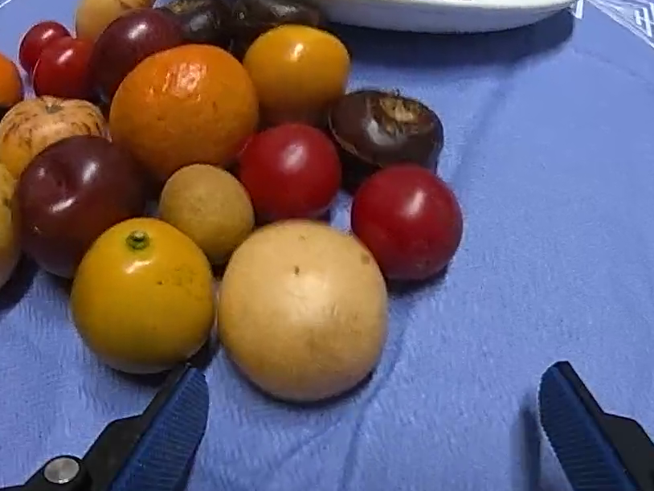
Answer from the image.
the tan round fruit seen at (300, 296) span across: 3.9 cm
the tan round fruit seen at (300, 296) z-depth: 10.5 cm
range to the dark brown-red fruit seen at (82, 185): 11.0 cm
